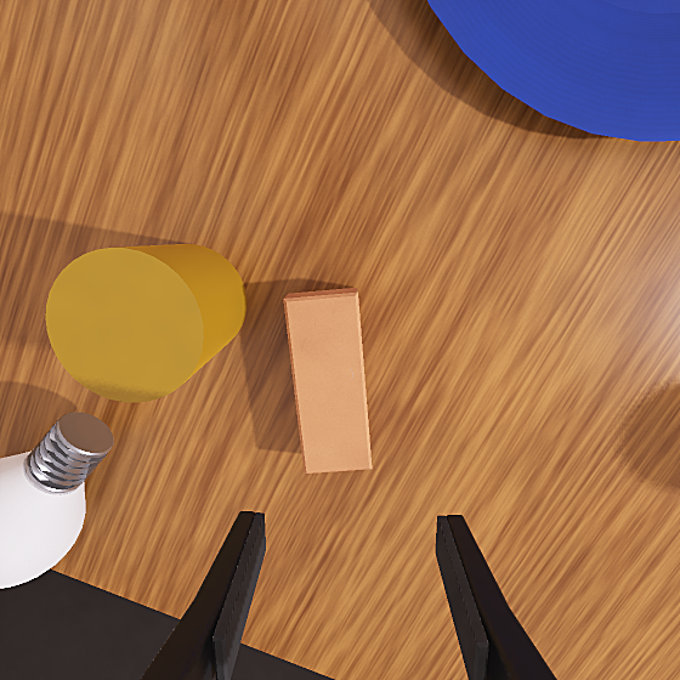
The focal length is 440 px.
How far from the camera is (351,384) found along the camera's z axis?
0.636 ft

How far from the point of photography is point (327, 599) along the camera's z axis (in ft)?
0.803

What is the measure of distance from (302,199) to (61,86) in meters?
0.112

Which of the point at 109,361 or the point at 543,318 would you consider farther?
the point at 543,318

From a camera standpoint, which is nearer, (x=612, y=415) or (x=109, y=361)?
(x=109, y=361)

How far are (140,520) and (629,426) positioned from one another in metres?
0.258

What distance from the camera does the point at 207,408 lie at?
0.219 meters

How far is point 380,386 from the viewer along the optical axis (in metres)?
0.215

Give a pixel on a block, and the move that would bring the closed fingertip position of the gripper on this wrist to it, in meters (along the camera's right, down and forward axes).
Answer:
(329, 379), offset (-0.007, -0.030, 0.086)

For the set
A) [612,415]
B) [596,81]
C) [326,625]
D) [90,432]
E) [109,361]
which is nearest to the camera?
[109,361]

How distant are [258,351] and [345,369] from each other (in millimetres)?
47

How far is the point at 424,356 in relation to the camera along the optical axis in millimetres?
211

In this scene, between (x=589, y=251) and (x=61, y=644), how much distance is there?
0.682 m

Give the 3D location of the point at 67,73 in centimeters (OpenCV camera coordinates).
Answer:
(-11.6, -11.3, 18.5)

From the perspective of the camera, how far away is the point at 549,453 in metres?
0.222

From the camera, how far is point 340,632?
9.83 inches

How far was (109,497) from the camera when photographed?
23.2 cm

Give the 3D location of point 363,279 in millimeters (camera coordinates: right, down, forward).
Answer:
(11, -28, 203)

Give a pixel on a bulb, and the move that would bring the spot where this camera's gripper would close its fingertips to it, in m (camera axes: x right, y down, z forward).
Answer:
(47,496), offset (-0.127, 0.019, 0.079)

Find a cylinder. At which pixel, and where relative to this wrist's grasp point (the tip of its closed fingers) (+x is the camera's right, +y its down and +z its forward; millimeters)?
[143,317], offset (-67, -55, 36)
